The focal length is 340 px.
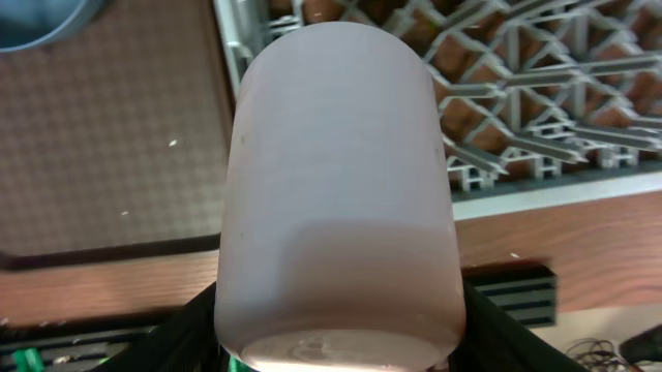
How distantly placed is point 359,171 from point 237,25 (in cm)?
17.4

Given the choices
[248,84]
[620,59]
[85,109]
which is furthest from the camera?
[85,109]

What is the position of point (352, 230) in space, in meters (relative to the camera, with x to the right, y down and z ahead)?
(0.005, 0.009, 0.067)

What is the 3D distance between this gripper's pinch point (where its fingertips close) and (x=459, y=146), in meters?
0.248

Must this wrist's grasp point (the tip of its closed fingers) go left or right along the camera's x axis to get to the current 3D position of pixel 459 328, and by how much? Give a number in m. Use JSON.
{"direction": "right", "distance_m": 0.029}

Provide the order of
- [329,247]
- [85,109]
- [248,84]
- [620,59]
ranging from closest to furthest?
[329,247]
[248,84]
[620,59]
[85,109]

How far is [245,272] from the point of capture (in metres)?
0.070

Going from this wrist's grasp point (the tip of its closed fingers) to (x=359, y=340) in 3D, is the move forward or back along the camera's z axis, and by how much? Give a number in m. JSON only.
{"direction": "back", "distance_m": 0.027}

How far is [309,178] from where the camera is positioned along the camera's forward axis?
0.235 ft

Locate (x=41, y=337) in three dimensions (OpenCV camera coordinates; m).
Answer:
(-0.314, 0.169, 0.366)

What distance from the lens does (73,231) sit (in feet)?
1.127

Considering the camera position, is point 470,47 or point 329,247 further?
point 470,47

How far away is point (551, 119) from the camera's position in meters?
0.292

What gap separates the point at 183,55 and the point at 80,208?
18.9 cm

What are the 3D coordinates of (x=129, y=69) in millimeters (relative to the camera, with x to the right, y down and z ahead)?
(-179, -104, 301)

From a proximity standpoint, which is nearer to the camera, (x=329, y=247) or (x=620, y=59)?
(x=329, y=247)

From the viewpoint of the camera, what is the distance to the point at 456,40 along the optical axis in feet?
0.936

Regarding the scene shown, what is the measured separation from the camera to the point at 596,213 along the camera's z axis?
333 millimetres

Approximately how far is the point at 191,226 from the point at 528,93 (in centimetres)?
33.7

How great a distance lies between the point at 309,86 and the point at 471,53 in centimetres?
25.6

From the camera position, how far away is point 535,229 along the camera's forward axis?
338 mm

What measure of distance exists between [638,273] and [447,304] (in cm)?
41.7

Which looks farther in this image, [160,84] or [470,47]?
[160,84]

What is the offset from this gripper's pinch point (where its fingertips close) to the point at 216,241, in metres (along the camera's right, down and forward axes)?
(-0.113, 0.023, 0.246)

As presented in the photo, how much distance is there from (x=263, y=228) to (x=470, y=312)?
5.7 centimetres

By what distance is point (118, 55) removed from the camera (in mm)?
299

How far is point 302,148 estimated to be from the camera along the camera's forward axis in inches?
2.96
